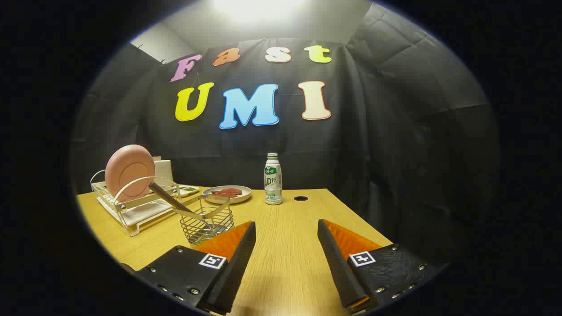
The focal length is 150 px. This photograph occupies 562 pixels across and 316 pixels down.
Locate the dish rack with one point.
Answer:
(131, 214)

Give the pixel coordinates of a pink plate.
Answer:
(129, 172)

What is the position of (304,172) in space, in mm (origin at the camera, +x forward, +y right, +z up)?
(777, 127, -87)

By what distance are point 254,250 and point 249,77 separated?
1.009m

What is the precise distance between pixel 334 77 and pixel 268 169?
80.8 centimetres

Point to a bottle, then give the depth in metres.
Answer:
[273, 178], 0.493 metres

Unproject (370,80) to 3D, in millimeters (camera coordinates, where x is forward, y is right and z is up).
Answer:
(671, 544, 568)

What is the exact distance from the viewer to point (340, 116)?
2.531 feet

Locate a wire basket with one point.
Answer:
(208, 222)

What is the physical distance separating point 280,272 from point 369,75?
1.100 metres

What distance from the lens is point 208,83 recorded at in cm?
83.4

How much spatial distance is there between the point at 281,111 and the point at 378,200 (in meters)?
0.777

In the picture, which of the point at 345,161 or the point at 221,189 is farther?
the point at 345,161

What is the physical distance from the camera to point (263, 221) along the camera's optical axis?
0.351 metres

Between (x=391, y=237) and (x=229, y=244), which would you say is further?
(x=391, y=237)

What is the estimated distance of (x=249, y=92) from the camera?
0.811 metres

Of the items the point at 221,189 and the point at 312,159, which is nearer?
the point at 221,189

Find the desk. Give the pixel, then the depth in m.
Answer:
(288, 262), 0.179 m

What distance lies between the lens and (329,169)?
770 millimetres

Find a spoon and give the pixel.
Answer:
(168, 198)

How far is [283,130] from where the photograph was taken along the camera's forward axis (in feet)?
2.594

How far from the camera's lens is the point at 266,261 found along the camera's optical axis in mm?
183

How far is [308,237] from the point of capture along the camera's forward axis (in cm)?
25.9
